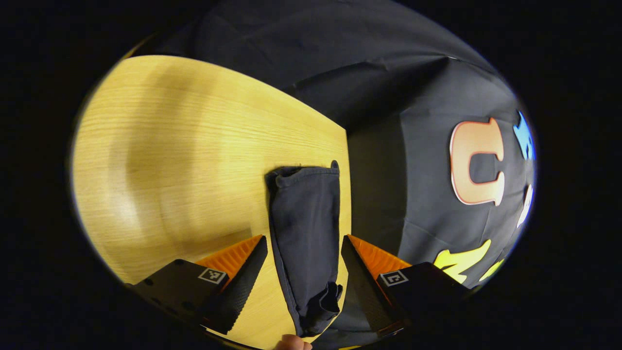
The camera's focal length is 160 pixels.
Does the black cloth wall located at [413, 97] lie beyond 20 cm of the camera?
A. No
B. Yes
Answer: B
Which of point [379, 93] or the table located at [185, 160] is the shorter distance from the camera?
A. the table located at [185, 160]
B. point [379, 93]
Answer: A
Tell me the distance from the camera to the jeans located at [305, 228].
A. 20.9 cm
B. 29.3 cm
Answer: A
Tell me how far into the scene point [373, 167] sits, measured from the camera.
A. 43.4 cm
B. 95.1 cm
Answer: A
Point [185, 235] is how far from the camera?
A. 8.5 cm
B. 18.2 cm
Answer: A
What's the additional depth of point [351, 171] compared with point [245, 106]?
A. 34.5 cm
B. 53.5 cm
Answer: A
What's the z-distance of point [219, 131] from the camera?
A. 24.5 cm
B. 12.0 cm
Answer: B
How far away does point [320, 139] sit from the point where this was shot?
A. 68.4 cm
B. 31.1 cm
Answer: B
